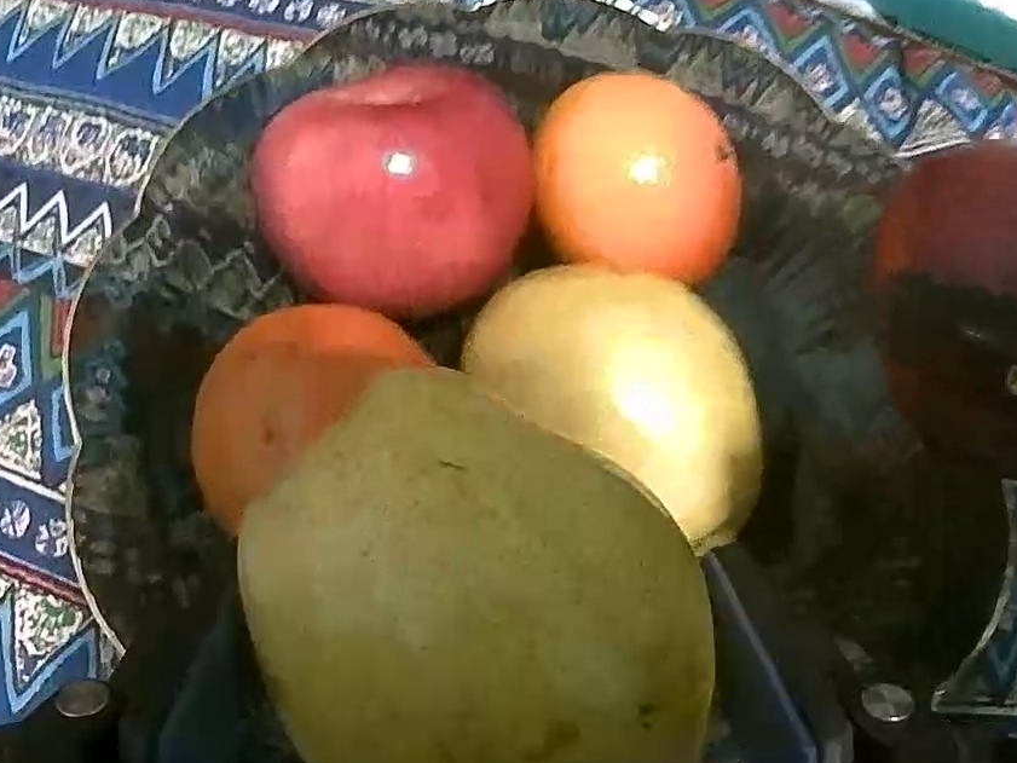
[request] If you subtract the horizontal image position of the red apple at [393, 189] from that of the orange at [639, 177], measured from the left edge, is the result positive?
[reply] yes
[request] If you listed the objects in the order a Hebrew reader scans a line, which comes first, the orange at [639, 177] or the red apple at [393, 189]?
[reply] the orange
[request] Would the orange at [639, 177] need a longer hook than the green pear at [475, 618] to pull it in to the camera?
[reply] yes
